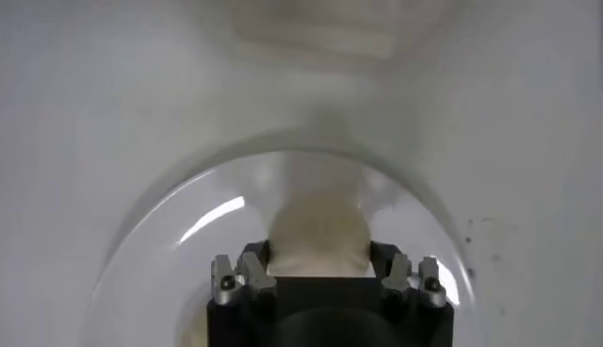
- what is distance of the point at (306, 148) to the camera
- Approximately 28.8 centimeters.
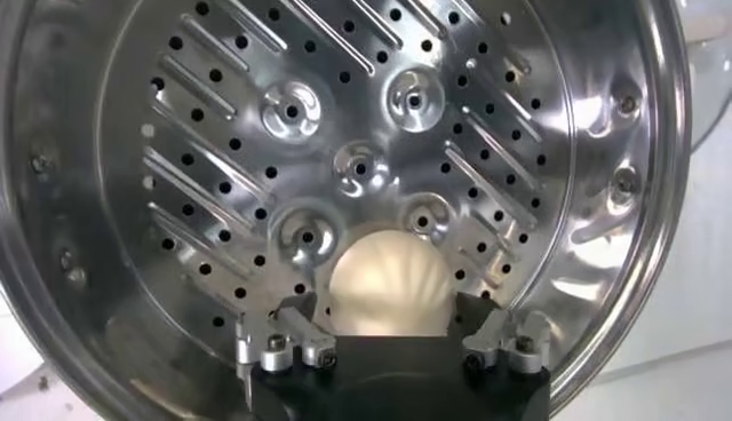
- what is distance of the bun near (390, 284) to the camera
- Approximately 22.0 centimeters.
